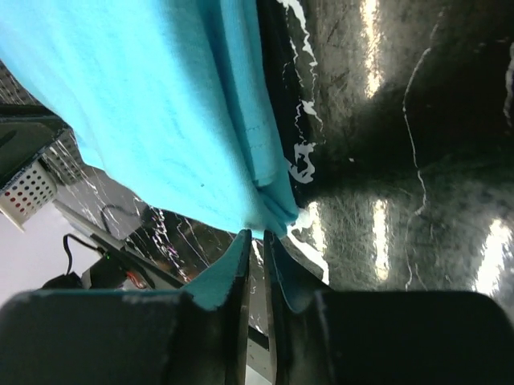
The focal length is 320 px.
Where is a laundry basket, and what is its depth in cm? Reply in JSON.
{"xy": [34, 188], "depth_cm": 49.8}
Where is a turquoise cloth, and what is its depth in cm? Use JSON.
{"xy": [154, 80], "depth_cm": 11.5}
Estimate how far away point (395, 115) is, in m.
0.093
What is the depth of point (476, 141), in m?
0.083
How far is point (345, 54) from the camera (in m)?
0.091
